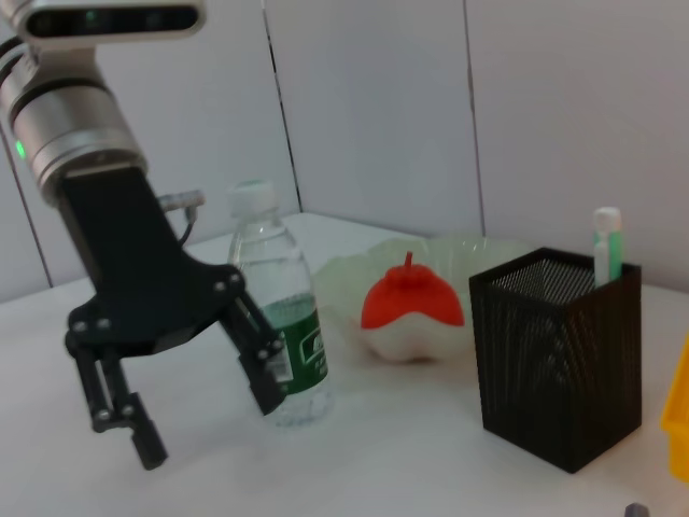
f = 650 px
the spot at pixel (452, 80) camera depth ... 0.761 meters.
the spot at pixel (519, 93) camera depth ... 0.694 meters.
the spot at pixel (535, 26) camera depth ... 0.655 meters.
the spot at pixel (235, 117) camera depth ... 1.008 meters.
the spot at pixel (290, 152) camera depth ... 1.075 meters.
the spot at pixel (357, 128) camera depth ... 0.922 meters.
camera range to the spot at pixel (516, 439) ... 0.413 meters.
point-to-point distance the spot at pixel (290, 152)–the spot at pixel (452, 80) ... 0.384 meters.
